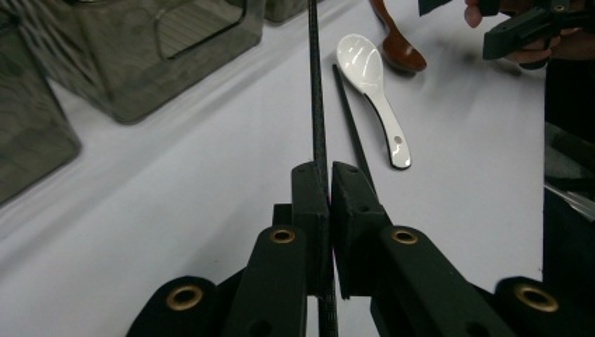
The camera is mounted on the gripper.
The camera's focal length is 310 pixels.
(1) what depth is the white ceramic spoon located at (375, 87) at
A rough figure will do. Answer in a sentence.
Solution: Measured from the camera, the white ceramic spoon located at (375, 87) is 0.25 metres away.
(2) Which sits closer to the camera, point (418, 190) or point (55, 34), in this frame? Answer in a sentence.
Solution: Comparing point (418, 190) with point (55, 34), the nearer to the camera is point (55, 34).
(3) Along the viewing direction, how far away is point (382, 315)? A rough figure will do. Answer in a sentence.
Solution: The depth of point (382, 315) is 0.07 metres.
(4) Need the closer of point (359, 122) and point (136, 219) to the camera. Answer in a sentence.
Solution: Between point (359, 122) and point (136, 219), the one more in the foreground is point (136, 219).
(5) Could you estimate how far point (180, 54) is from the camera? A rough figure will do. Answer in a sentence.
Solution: The camera sees point (180, 54) at a depth of 0.19 metres.
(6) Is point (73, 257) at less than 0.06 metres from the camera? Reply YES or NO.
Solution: NO
